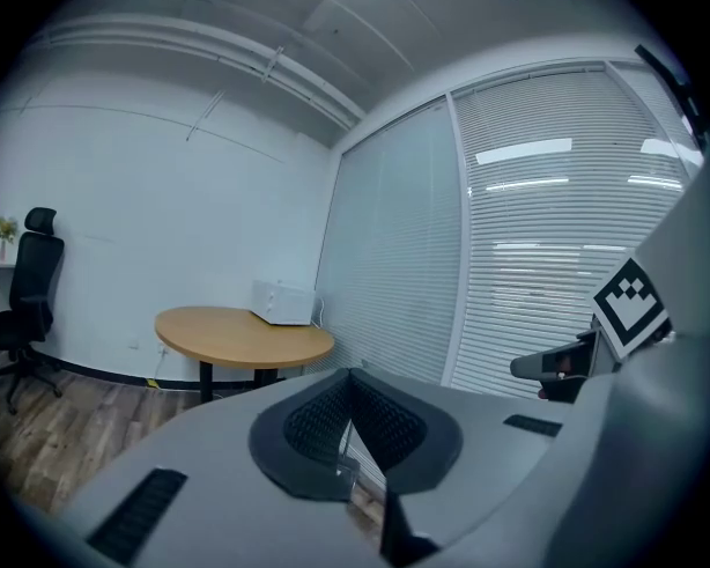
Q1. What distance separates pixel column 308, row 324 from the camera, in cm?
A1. 112.7 cm.

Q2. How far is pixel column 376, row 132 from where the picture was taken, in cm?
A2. 110.5 cm.

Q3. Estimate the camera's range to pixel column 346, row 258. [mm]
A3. 1154 mm.

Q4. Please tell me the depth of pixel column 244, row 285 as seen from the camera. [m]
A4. 1.236 m.

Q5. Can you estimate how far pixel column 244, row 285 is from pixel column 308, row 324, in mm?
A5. 627 mm.

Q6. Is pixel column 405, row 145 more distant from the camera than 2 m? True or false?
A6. False.

